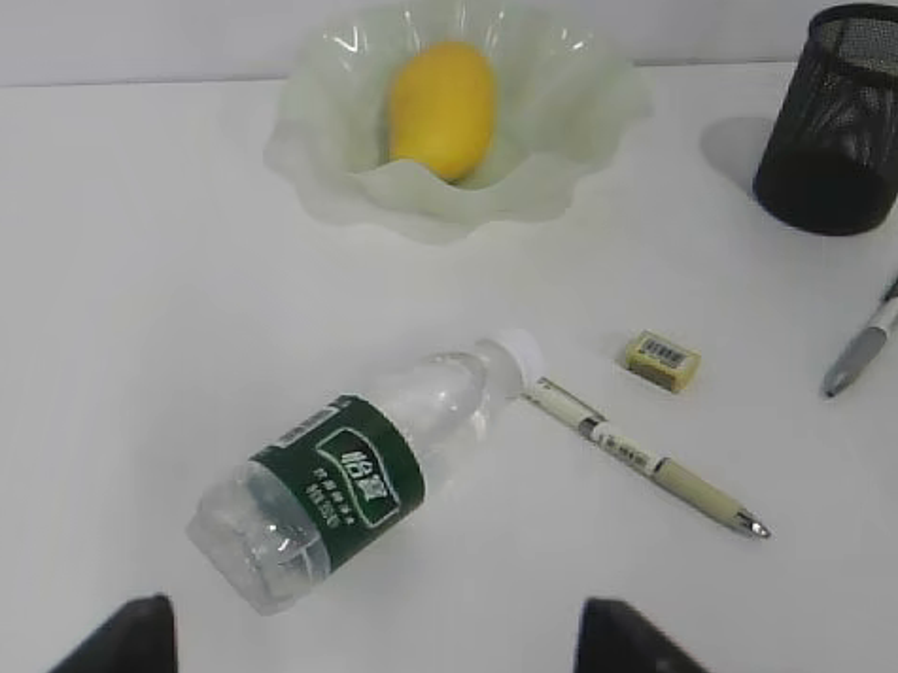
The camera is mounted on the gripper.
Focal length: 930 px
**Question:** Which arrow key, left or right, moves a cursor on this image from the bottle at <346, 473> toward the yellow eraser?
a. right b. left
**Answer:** a

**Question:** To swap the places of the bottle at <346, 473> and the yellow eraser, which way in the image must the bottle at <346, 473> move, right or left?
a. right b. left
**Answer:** a

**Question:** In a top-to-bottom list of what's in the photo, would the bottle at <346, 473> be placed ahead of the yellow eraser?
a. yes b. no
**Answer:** b

